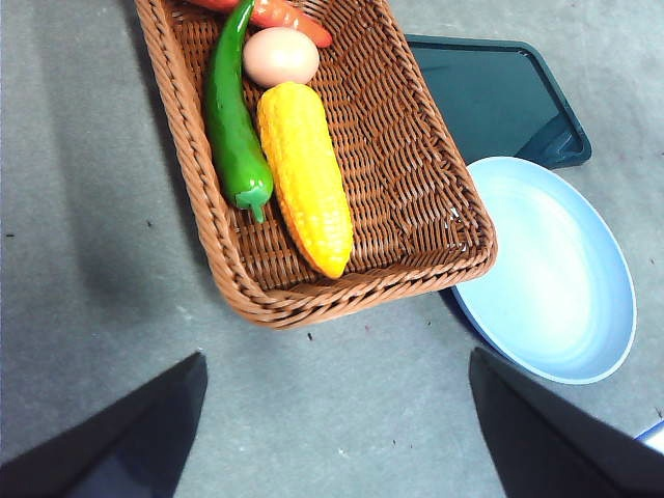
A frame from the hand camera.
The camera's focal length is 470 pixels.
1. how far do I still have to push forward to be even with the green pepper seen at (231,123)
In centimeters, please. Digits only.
21.3
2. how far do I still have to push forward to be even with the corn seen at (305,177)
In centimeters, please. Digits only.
19.1
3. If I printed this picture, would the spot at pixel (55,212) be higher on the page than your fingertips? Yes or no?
yes
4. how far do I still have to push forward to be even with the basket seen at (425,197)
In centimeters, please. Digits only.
24.3
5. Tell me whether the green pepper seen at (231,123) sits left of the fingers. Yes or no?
yes
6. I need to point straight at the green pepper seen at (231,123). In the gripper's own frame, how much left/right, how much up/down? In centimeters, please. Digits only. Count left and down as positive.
[7.2, -4.0]
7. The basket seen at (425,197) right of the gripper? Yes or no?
yes
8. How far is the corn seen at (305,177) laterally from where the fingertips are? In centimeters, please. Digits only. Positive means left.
2.3
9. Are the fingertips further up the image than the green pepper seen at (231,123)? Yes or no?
no
